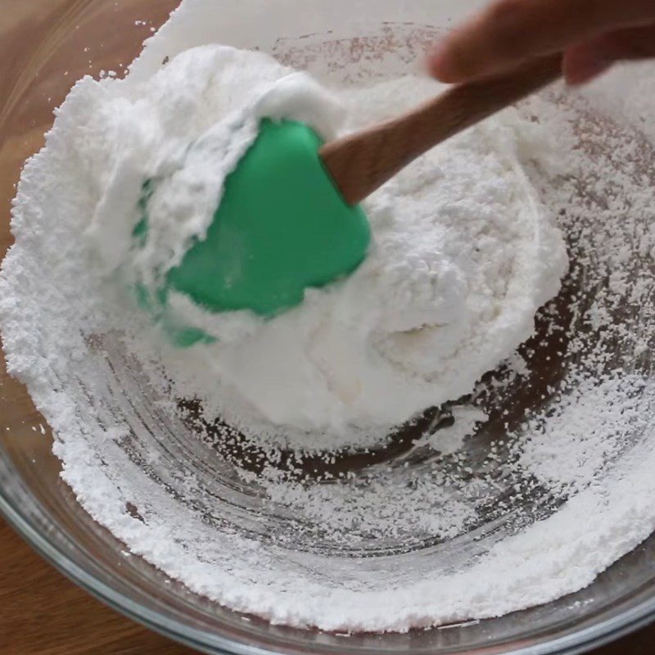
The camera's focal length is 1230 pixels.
**Tell me how wide the green silicone spatula is.**
roughly 56 mm

